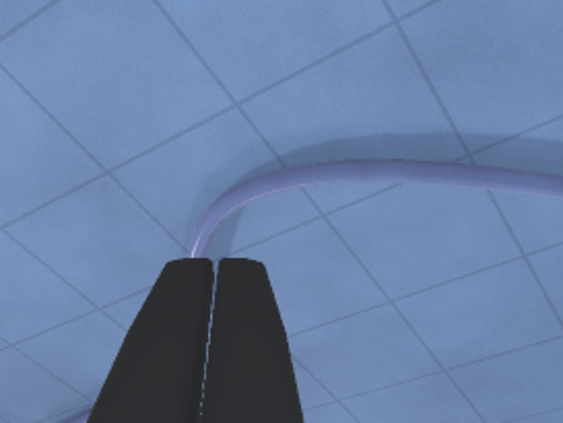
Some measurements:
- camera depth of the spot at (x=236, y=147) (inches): 6.9
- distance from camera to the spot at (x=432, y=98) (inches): 6.4
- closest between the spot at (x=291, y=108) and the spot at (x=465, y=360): spot at (x=291, y=108)
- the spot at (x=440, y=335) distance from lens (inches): 8.8
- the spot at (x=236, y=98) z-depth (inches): 6.5
